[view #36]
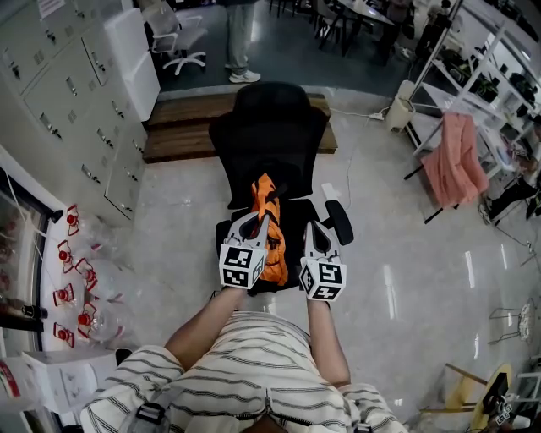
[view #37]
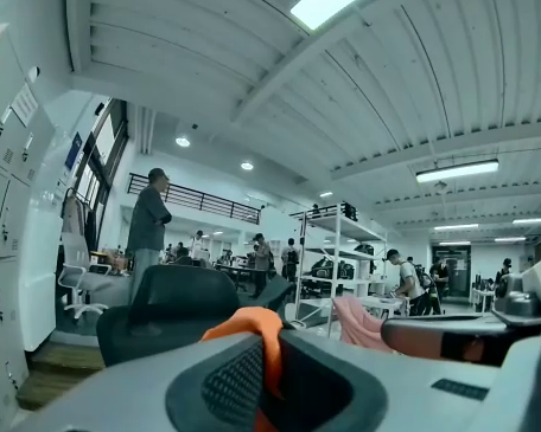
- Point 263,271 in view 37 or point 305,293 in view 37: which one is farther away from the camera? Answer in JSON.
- {"estimate": "point 305,293 in view 37"}
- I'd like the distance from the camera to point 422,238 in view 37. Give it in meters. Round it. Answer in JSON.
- {"estimate_m": 4.3}
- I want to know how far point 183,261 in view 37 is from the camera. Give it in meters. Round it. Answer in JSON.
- {"estimate_m": 3.7}
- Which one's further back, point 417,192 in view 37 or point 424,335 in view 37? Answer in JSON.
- {"estimate": "point 417,192 in view 37"}
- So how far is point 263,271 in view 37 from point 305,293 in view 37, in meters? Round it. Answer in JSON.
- {"estimate_m": 1.6}
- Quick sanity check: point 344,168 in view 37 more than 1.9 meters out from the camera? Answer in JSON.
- {"estimate": true}
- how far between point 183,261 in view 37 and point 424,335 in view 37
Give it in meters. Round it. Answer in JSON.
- {"estimate_m": 4.3}
